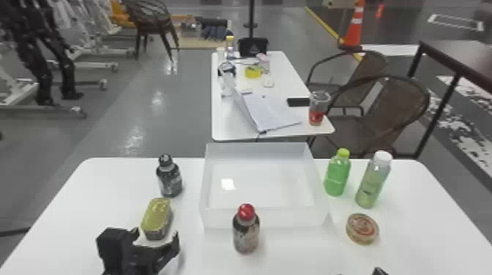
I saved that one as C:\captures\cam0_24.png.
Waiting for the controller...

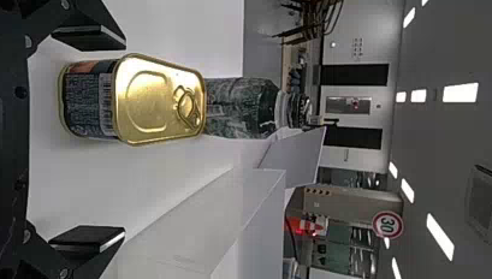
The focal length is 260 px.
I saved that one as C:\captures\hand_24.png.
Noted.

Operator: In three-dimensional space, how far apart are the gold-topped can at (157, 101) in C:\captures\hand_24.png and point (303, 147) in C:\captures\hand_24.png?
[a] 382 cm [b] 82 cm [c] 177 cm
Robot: b
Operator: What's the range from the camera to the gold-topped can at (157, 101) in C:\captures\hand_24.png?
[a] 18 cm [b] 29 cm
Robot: a
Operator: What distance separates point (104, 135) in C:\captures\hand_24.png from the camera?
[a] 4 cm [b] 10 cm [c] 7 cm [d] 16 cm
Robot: d
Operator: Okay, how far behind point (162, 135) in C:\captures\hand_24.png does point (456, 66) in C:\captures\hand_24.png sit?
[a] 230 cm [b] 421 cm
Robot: b
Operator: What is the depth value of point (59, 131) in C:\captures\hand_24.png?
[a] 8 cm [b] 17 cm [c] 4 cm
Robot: b
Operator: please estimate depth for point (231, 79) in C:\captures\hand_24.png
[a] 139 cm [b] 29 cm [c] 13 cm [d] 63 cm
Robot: b
